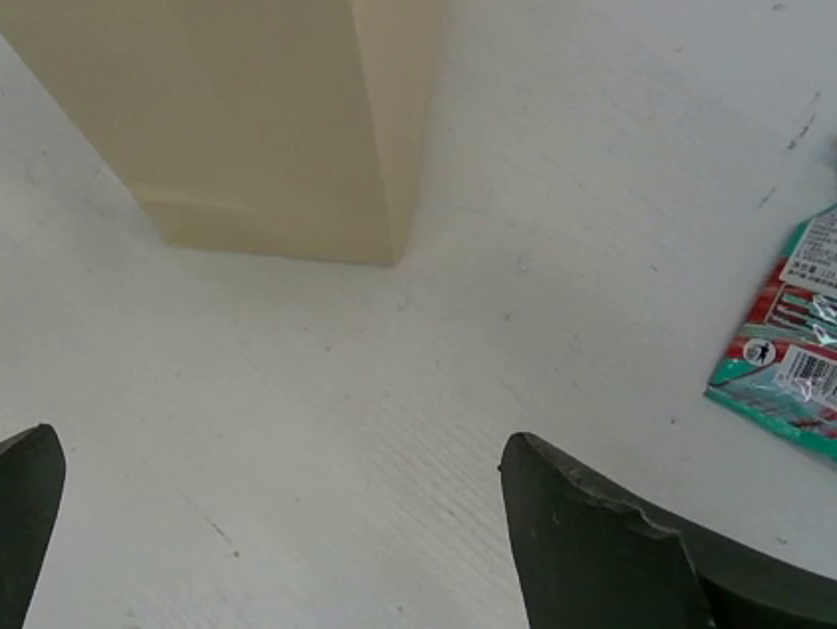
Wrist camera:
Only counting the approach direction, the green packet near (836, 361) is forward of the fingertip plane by 11.6 centimetres.
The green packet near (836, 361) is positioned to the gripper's right.
